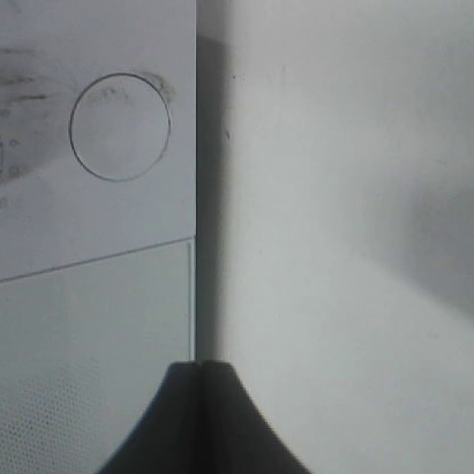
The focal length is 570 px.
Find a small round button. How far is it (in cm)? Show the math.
Location: (121, 123)
Edges: (120, 74), (120, 180)
Span in the image = 180 - 74 = 106 px
Physical span ~ 3.5 cm
Distance from the camera = focal length * physical span / span in the image = 570 * 3.5 / 106 = 18.8 cm
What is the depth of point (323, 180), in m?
0.18
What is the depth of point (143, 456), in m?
0.08
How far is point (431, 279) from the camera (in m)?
0.15
